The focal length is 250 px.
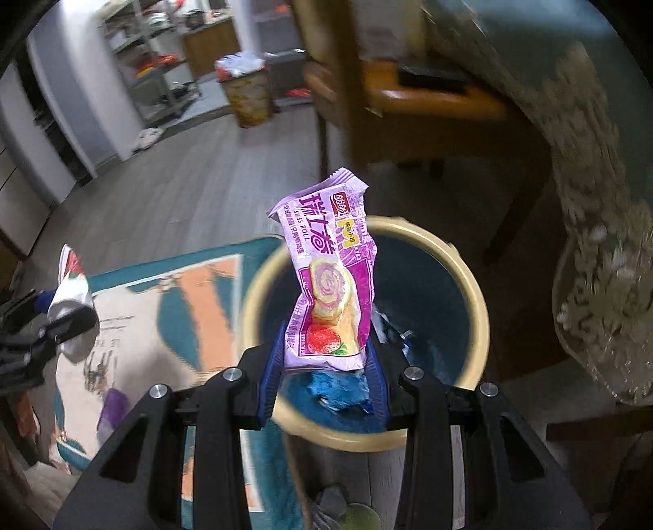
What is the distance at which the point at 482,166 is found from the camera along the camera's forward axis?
72.9 centimetres

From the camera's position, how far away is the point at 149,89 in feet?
4.620

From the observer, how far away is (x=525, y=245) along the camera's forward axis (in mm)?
543

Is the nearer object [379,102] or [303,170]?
[379,102]

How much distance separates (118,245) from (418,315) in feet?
3.505

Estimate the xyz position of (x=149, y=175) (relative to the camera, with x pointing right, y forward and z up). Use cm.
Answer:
(-92.4, 102.8, 48.8)

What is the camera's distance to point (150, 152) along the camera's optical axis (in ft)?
3.985

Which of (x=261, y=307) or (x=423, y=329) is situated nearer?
(x=261, y=307)

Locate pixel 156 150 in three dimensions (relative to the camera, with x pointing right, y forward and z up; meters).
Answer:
(-1.077, 1.214, 0.750)

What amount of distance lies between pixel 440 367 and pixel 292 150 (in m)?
0.887

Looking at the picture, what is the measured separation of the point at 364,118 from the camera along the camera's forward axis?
209 millimetres

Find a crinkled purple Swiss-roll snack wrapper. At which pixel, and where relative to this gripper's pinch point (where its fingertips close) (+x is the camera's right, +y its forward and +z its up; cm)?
(333,281), offset (0.3, -1.0, 2.9)

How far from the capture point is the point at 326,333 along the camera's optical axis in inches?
4.37

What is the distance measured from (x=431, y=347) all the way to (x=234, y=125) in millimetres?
1355

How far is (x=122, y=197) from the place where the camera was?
97.6cm

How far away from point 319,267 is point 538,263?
714 mm

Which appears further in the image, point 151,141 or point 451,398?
point 151,141

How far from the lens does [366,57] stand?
285 millimetres
